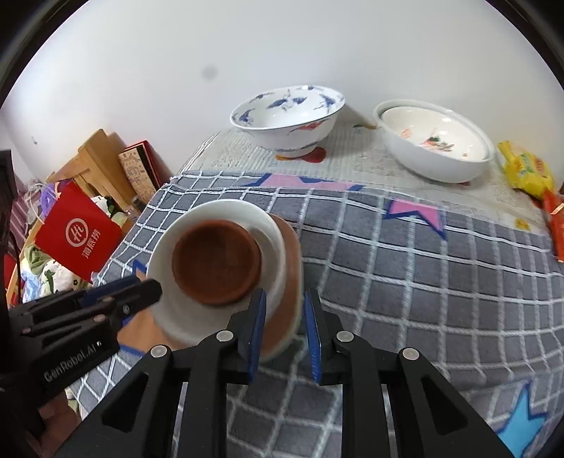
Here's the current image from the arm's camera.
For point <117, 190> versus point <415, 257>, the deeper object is point <117, 190>.
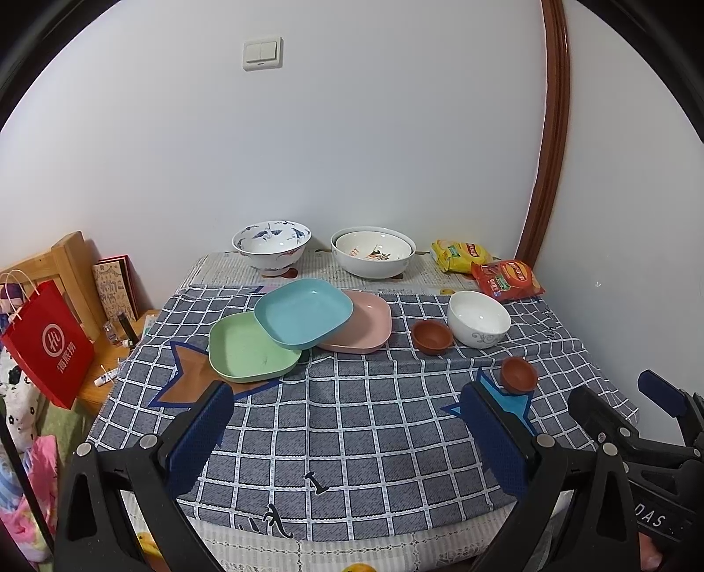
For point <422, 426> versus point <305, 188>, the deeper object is point <305, 188>.
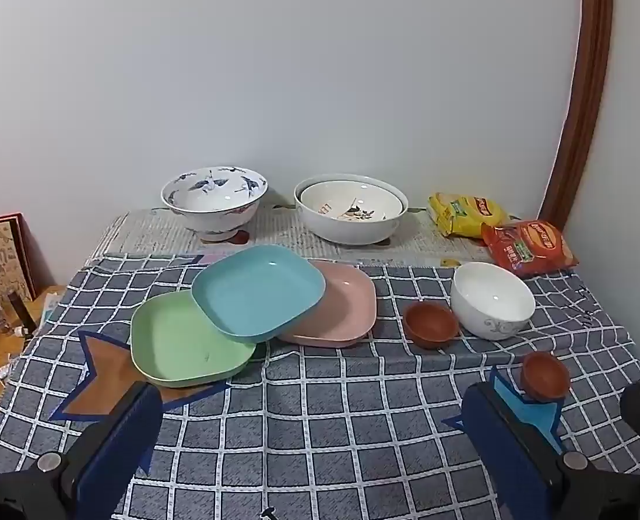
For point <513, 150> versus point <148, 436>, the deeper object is point <513, 150>.
